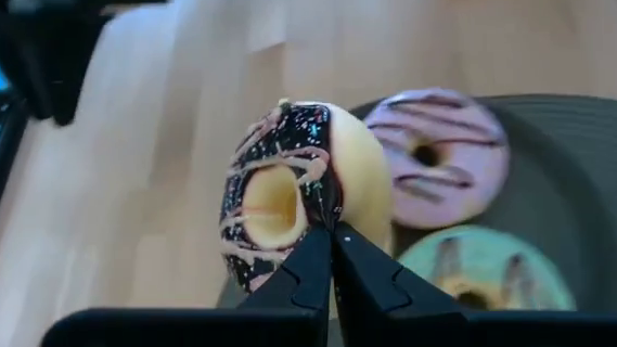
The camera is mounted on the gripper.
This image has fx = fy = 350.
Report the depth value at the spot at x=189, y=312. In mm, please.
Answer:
Approx. 35 millimetres.
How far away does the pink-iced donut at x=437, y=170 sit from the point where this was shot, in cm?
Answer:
Approx. 18.9 centimetres.
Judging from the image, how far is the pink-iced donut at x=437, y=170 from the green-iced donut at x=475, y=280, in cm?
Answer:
Approx. 5.8 centimetres.
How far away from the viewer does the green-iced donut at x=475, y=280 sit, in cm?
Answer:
Approx. 16.9 centimetres.
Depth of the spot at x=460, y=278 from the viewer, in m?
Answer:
Approx. 0.170 metres.
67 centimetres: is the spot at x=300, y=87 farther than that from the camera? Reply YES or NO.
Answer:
NO.
